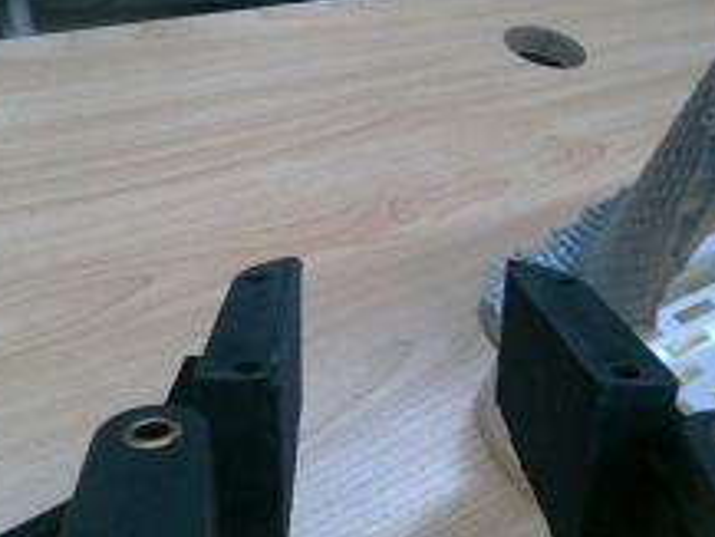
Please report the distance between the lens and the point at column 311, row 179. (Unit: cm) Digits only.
29.8

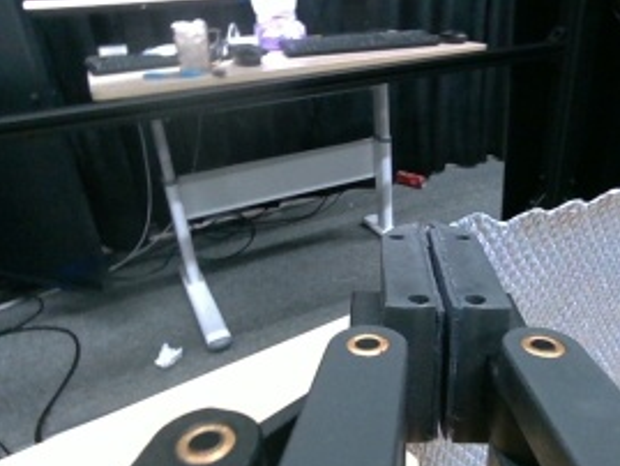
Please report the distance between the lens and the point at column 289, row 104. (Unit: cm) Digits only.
196.4

